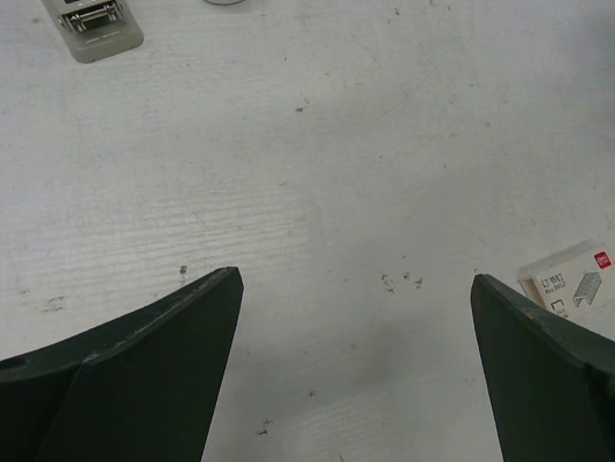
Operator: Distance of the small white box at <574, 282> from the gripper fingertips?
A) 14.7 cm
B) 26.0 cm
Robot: A)
